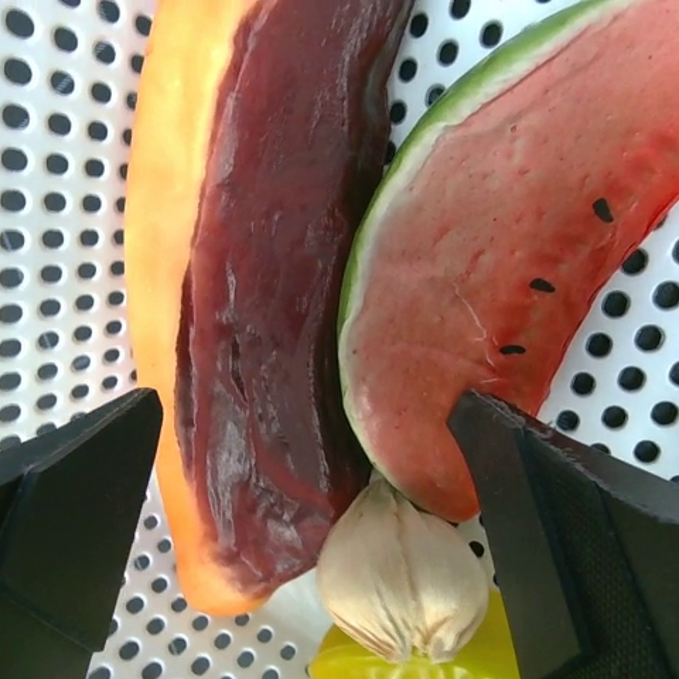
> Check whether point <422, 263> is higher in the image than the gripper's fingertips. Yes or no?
yes
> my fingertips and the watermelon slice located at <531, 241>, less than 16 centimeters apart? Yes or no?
yes
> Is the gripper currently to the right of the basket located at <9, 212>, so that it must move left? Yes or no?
yes
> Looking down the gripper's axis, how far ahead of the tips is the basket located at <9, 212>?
approximately 4.9 centimeters
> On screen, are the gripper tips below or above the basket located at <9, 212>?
below
